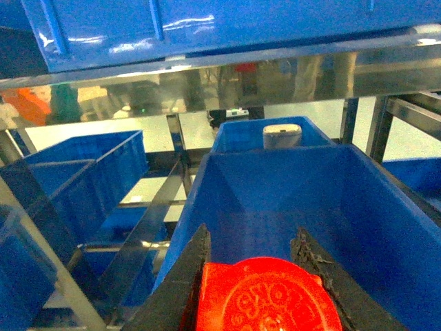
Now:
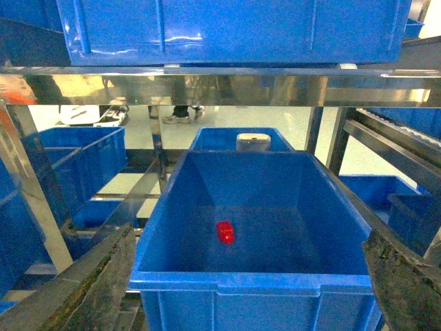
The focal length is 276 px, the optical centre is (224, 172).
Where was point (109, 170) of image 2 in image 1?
[130, 178]
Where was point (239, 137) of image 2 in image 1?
[265, 130]
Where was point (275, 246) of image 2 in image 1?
hidden
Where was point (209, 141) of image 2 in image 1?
[232, 137]
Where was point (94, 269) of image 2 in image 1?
on the gripper
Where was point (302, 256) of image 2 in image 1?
[355, 271]
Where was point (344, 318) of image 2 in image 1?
out of view
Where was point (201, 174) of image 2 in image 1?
[227, 178]
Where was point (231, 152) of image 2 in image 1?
[259, 150]
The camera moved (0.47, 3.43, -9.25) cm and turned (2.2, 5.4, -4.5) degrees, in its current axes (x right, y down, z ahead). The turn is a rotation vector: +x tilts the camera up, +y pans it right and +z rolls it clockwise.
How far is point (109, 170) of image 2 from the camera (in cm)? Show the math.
Match in image 1: (130, 178)
Lens distortion: small
Corrected for the turn = (130, 178) rotated by (-2.2, -5.4, 4.5) degrees = (99, 180)
Parallax in x = 99 - 109 = -10 px
Pixels from centre = 99 - 224 = -125 px
Depth = (focal length * move right - pixels from centre * move ahead) / parallax = (276 * 0.47 - (-125) * (-9.25)) / (-10) = (129.72 - 1156.25) / (-10) = -1026.53 / (-10) = 102.7 cm
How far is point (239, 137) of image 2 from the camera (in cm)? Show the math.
Match in image 1: (265, 130)
Lens distortion: small
Corrected for the turn = (265, 130) rotated by (-2.2, -5.4, 4.5) degrees = (241, 143)
Parallax in y = 143 - 137 = 6 px, too small to triangulate
Depth ~ 106.1 cm
